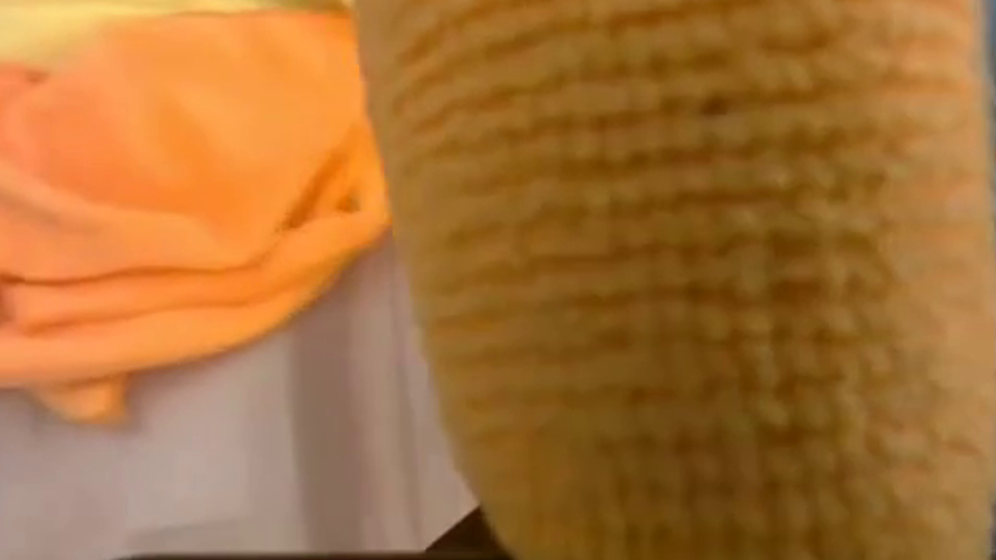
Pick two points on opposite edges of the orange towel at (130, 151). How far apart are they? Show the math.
Real span: about 15.4 cm
Edge pixels: (107, 31), (172, 363)
Span in the image = sqrt((172 - 107)^2 + (363 - 31)^2) = 338 px
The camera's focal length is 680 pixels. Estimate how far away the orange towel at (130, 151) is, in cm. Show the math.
Distance = focal length * real span / span in the image = 680 * 15.4 / 338 = 31.0 cm
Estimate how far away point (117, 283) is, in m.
0.277
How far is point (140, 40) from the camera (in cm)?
31.2
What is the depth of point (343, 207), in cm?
32.6
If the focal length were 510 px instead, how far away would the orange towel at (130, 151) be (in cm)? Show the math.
Distance = focal length * real span / span in the image = 510 * 15.4 / 338 = 23.2 cm
